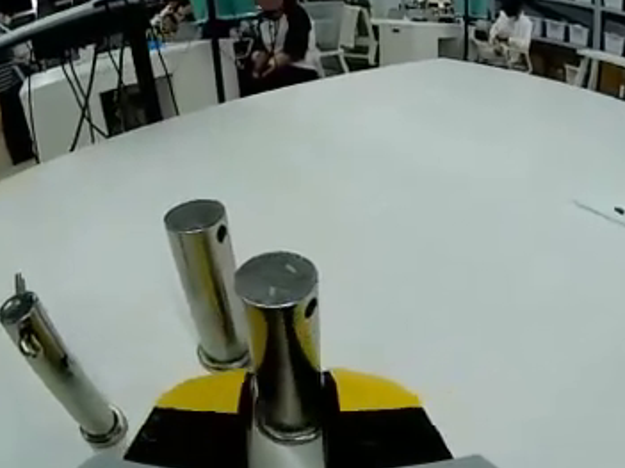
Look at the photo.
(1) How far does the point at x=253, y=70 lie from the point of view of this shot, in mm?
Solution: 2005
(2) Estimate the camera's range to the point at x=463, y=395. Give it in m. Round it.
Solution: 0.12
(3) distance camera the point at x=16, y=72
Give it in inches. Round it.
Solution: 85
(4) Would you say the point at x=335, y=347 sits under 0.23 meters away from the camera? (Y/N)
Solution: Y
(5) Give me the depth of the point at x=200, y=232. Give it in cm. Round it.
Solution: 10
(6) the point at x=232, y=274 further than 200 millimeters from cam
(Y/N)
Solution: N
